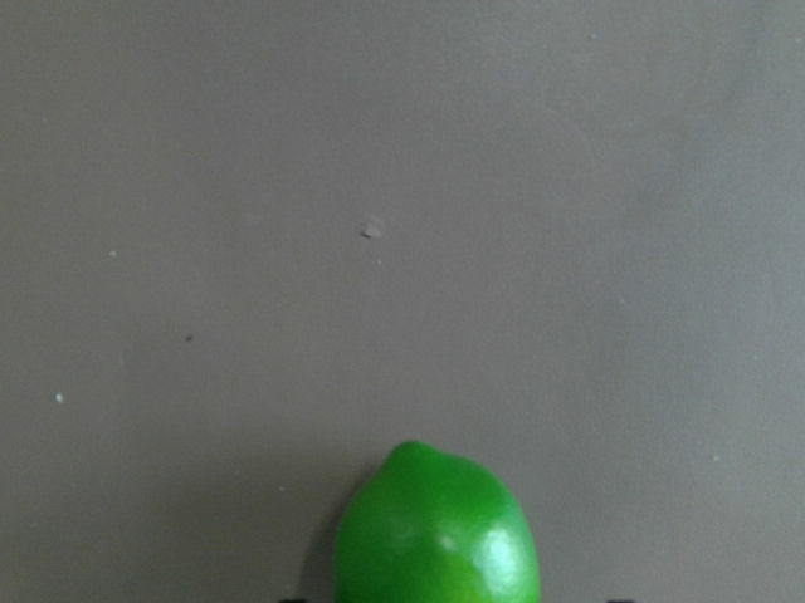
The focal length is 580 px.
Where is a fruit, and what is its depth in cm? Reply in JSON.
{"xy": [434, 533], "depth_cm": 13.1}
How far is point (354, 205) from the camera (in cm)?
17.2
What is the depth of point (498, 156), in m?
0.174
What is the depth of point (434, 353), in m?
0.176
